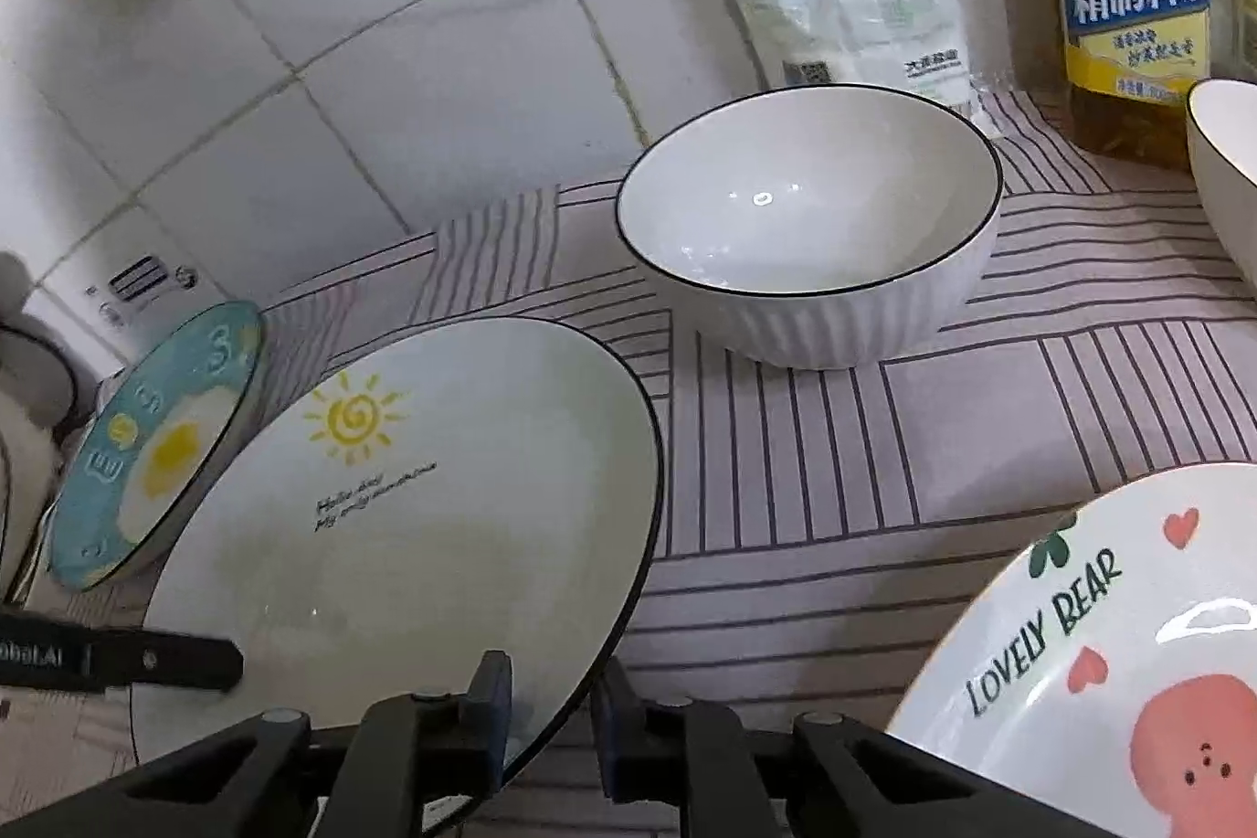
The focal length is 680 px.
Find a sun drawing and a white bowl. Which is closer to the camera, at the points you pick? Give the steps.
Sun drawing: at (353, 419), depth ≈ 24.4 cm
White bowl: at (815, 225), depth ≈ 21.2 cm
Compare the depths: 21.2 < 24.4
Answer: white bowl
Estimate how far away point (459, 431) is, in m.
0.225
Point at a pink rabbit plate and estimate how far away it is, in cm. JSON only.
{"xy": [1114, 678], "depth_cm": 11.2}
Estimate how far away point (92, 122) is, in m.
0.302
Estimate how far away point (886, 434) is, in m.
0.183
